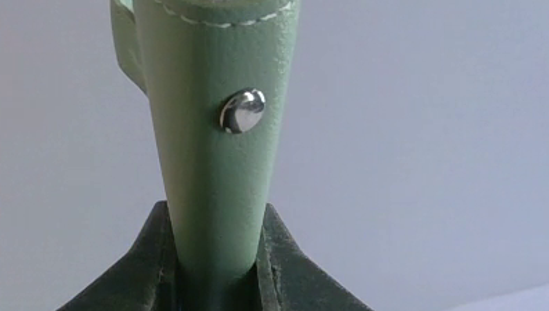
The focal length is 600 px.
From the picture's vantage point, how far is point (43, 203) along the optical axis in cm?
67.7

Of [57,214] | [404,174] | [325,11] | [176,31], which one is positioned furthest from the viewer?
[404,174]

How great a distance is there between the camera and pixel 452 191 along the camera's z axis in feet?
2.52

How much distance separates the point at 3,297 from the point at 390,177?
50.3 cm

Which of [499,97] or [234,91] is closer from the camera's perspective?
[234,91]

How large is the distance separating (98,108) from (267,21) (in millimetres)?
598

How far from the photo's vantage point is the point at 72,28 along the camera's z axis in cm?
59.6

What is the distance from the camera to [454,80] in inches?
27.56

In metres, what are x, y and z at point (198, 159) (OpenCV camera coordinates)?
(-0.011, 0.001, 0.088)

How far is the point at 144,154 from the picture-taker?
670 mm

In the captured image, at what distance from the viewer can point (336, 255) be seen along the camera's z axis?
2.581ft

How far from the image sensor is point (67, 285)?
2.404ft

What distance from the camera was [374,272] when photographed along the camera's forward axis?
81.0 cm

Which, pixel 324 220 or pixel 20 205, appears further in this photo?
pixel 324 220

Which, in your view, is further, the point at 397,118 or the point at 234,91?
the point at 397,118

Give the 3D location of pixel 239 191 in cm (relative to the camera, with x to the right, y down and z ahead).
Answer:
(-0.6, 0.6, 9.3)

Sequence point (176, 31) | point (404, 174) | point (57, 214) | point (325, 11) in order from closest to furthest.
1. point (176, 31)
2. point (325, 11)
3. point (57, 214)
4. point (404, 174)

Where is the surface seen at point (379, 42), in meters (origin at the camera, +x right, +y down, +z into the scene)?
(0.112, -0.123, 0.663)

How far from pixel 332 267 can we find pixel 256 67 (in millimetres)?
738

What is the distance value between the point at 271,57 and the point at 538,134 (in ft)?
2.45

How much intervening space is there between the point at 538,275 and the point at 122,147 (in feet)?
1.95

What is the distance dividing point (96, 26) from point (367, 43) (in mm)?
289

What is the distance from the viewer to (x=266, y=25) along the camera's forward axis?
0.238ft
